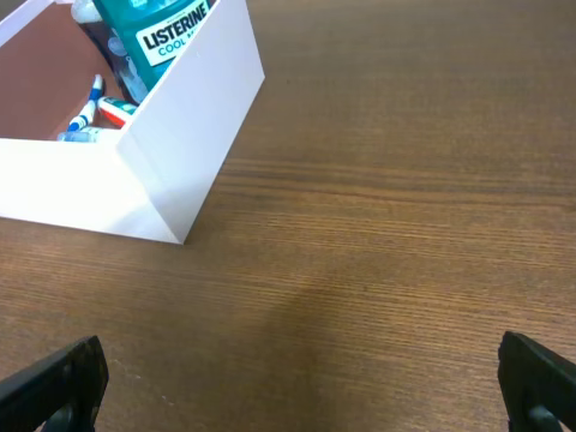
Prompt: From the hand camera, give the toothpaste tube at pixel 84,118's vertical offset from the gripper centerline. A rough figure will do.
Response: 1 cm up.

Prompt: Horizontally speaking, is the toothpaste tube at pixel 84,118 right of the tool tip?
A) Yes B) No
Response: B)

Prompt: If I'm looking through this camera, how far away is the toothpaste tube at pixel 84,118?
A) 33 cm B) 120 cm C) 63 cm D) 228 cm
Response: A)

